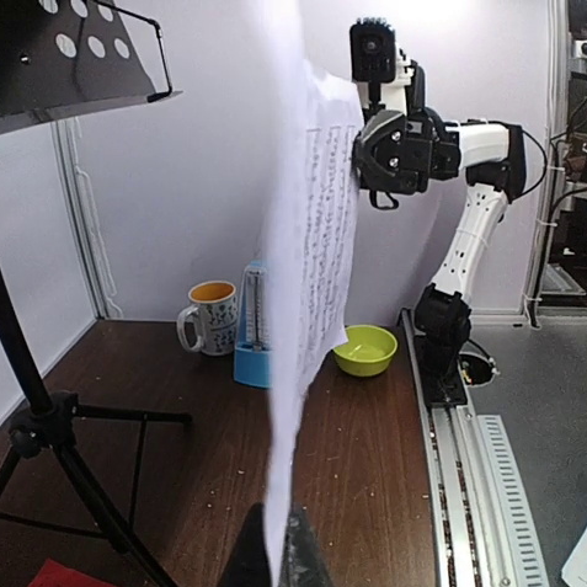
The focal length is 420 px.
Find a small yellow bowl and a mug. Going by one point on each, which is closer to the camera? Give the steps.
Small yellow bowl: at (352, 359), depth ~ 65.6 cm
Mug: at (213, 313), depth ~ 72.7 cm
Depths: 65.6 < 72.7
Closer: small yellow bowl
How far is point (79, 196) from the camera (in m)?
0.868
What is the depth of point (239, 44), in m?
0.673
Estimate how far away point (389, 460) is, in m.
0.521
